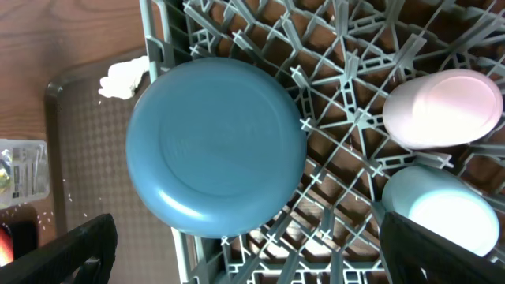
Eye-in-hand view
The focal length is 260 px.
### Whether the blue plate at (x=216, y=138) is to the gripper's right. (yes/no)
no

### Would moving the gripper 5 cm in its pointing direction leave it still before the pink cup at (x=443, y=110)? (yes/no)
yes

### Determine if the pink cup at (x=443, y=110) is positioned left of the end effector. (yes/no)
no

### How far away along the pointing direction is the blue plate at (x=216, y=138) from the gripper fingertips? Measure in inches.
6.1 in

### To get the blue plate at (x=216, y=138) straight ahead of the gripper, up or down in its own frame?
down

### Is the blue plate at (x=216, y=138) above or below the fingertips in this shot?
above

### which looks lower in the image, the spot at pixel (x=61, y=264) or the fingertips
the spot at pixel (x=61, y=264)

